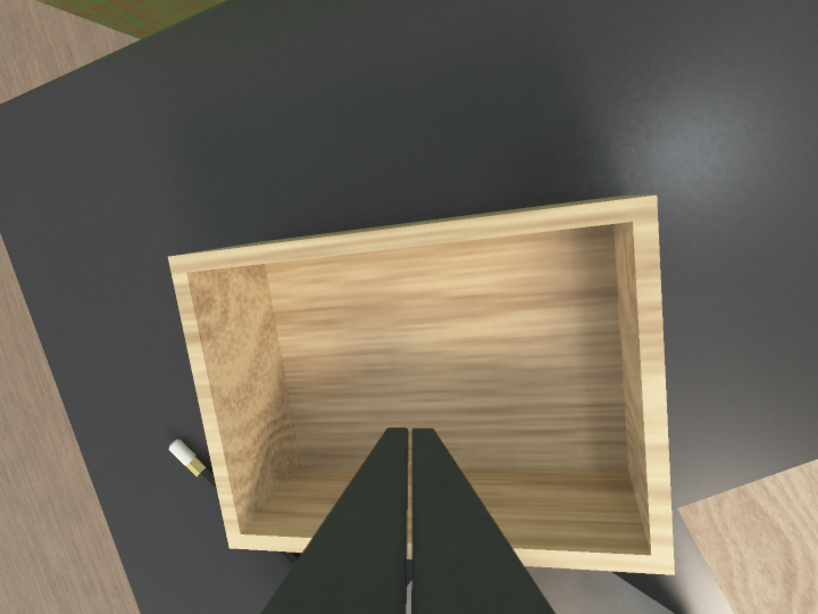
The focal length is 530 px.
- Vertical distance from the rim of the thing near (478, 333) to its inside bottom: 0.05 metres
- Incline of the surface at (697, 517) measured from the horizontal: 21 deg
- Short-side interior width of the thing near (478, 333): 0.11 metres
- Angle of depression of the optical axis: 71 deg
